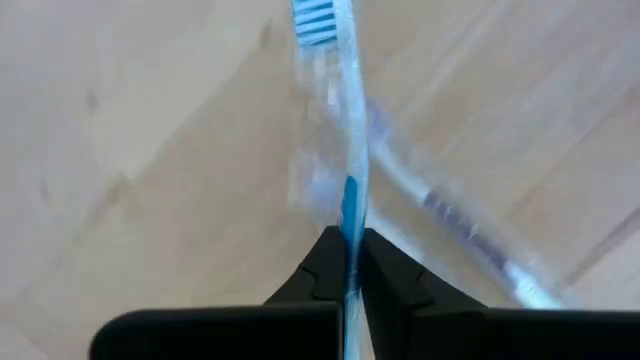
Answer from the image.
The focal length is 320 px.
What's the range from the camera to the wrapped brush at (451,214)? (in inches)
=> I'd estimate 6.1 in.
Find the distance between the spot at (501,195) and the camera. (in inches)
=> Roughly 6.2 in.
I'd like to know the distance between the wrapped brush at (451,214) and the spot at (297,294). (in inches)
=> Approximately 4.5 in.
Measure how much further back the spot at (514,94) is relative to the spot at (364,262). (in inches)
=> By about 2.4 in.
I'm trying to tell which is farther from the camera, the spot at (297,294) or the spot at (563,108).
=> Farther: the spot at (563,108)
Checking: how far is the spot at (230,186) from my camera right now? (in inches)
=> Looks like 6.0 in.
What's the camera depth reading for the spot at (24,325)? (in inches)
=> That's 6.2 in.
